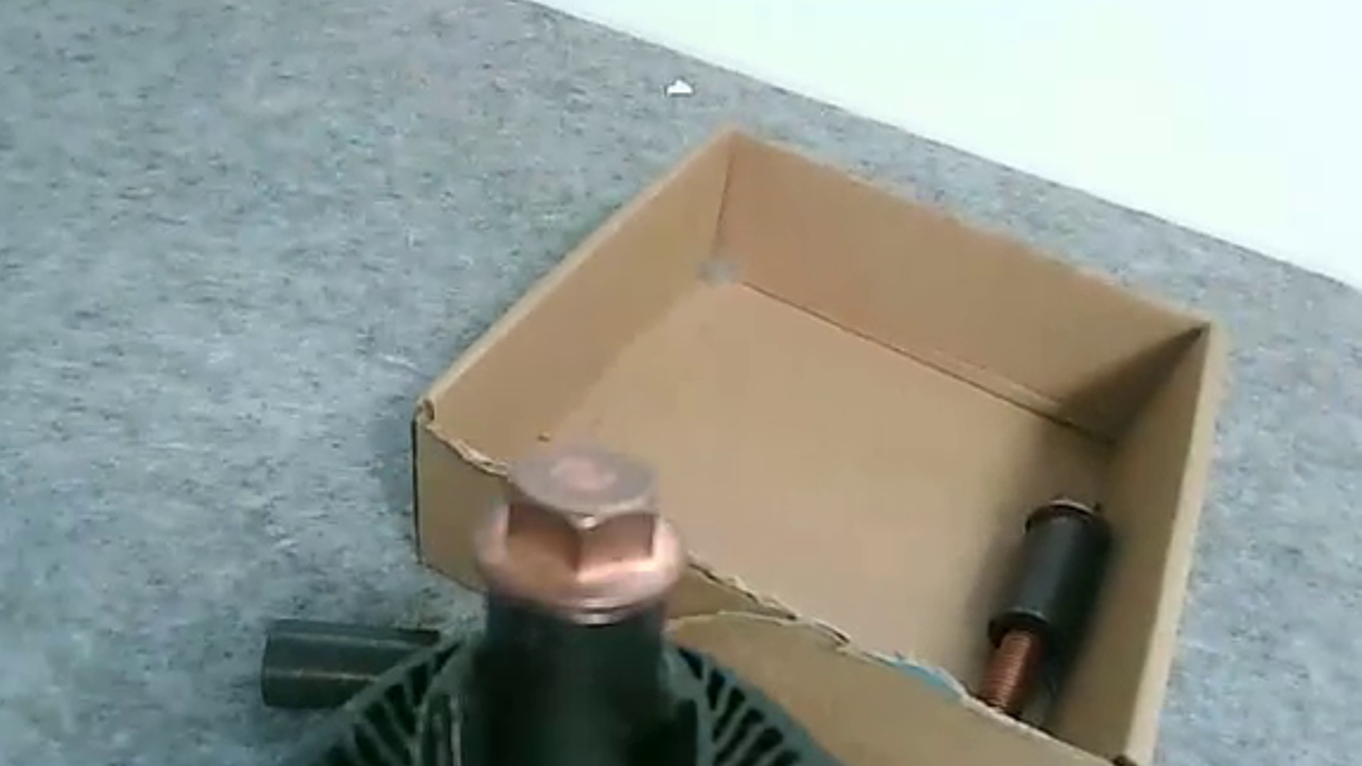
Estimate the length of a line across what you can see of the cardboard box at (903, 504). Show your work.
True size ≈ 15.2 cm
Edges: (505, 318), (1176, 632)
Size in the image = √((1176 − 505)² + (632 − 318)²) = 741 px
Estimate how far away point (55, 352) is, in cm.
28.9
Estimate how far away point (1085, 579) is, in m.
0.26
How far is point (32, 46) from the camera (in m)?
0.40
